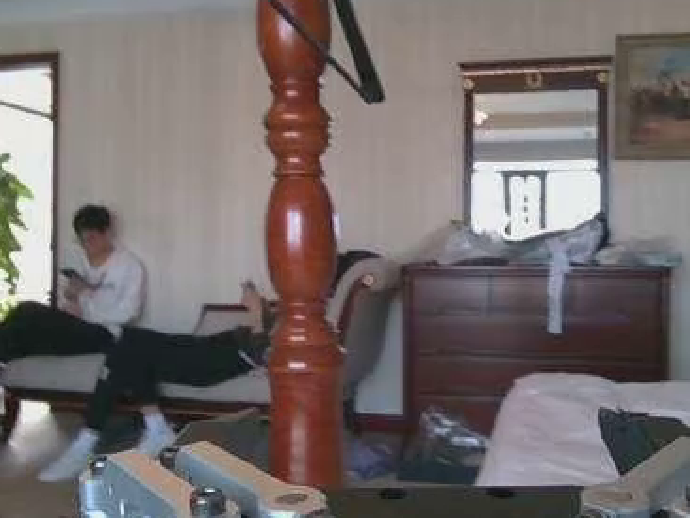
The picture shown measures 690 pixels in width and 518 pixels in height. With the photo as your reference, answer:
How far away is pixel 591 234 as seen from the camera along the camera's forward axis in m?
3.18

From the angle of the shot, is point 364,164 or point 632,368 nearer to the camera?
point 632,368

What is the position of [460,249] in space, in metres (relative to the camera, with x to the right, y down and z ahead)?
(0.521, -0.044, 3.307)

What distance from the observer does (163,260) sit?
4204 millimetres

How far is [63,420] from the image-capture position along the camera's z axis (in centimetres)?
401.1

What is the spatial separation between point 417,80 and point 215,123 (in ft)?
3.72

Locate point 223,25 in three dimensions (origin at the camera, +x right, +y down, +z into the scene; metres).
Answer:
(-0.659, -1.279, 4.090)

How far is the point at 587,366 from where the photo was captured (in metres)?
3.10

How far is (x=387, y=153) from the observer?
12.598 feet

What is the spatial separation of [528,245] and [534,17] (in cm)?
121.6

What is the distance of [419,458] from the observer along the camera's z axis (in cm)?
312.2

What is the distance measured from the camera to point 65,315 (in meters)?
3.69

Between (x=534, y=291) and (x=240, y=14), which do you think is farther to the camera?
(x=240, y=14)

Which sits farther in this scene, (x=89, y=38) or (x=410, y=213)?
(x=89, y=38)

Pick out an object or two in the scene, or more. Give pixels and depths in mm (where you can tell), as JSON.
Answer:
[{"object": "black clothes hanger", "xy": [328, 16]}, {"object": "red wooden coat stand", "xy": [291, 187], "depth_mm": 789}]

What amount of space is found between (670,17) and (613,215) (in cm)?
98.5

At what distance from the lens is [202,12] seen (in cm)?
412.5

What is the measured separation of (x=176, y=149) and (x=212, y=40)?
63.1 cm
